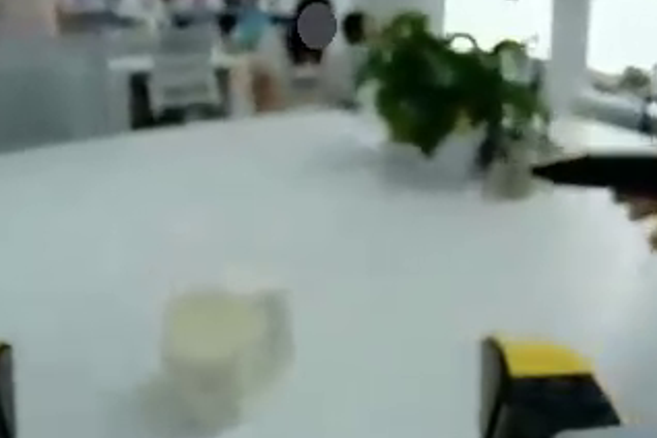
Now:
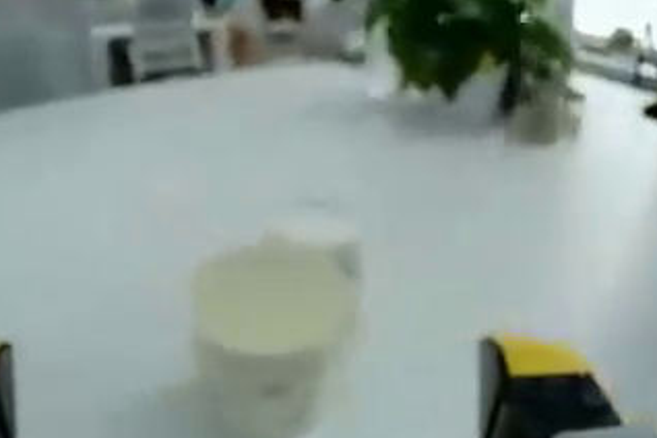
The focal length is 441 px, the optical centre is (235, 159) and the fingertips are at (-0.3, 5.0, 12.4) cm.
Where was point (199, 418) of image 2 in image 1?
[180, 425]
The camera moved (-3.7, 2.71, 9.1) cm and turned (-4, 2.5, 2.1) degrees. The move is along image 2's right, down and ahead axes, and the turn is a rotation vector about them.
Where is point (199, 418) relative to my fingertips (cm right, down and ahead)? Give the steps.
In image 1: (180, 425)
Lens distortion: too large to triangulate
Depth by eye ≈ 20.2 cm
Right of the camera ≈ -1.9 cm
Down from the camera ≈ 13.6 cm
Offset = (right, down, depth) - fingertips = (-1.9, 13.6, 20.2) - (-0.3, 5.0, 12.4) = (-1.6, 8.6, 7.8) cm
If I closed now, would that point be between the fingertips? no
